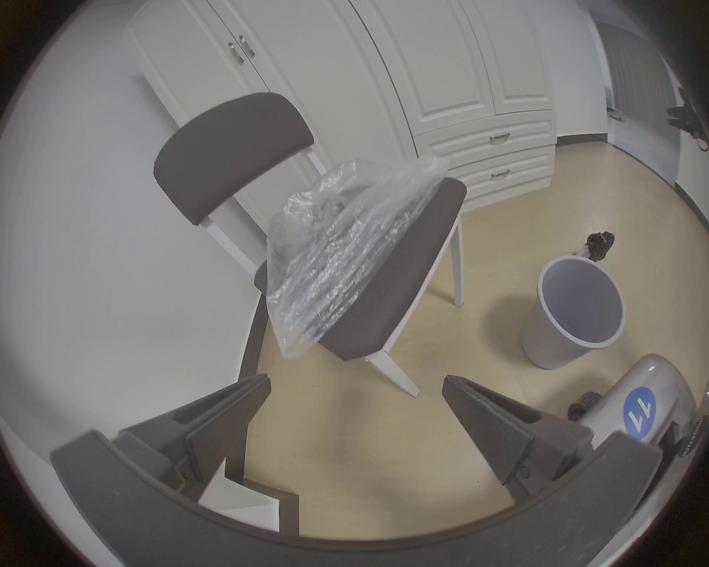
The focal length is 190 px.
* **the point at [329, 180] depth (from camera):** 38 centimetres
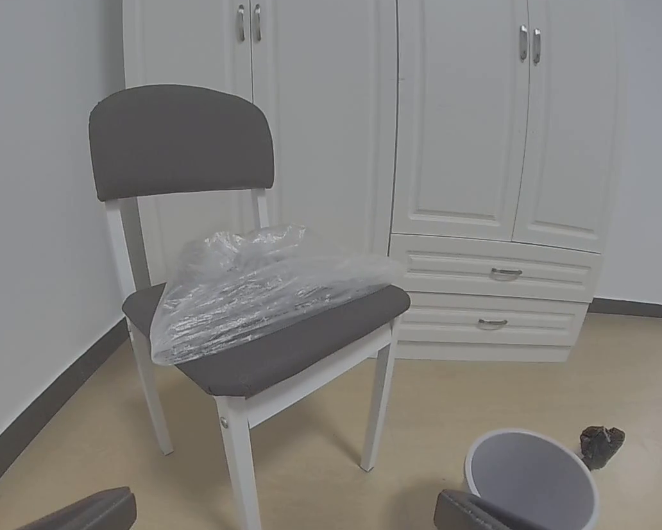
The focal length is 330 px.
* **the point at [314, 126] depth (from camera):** 93 centimetres
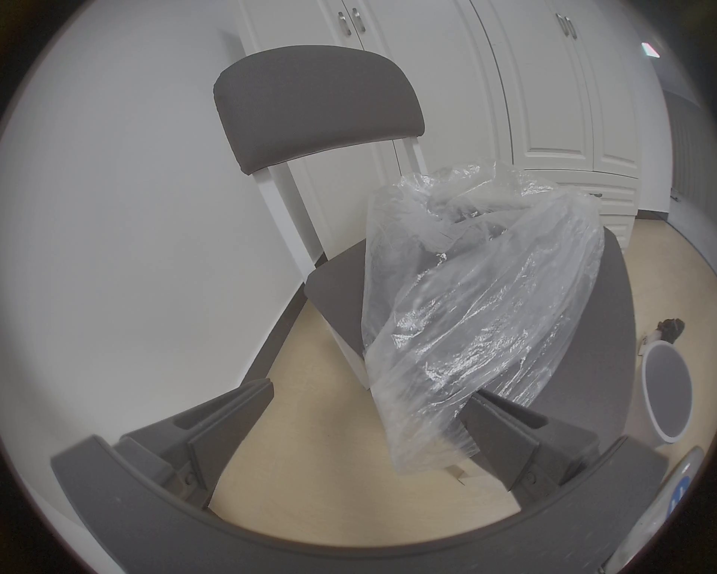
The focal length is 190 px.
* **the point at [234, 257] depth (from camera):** 64 centimetres
